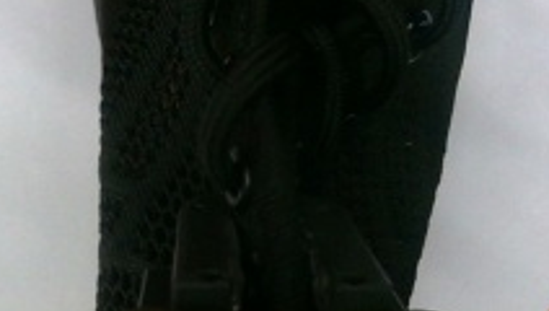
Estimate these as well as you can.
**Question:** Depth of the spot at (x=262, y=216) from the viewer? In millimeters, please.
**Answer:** 93 mm

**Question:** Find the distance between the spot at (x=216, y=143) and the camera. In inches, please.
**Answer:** 3.8 in

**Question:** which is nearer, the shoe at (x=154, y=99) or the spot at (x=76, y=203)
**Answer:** The shoe at (x=154, y=99)

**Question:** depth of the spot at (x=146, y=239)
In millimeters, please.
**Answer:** 118 mm

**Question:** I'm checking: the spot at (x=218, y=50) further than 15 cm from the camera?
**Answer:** No

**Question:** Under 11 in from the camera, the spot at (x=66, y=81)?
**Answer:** Yes

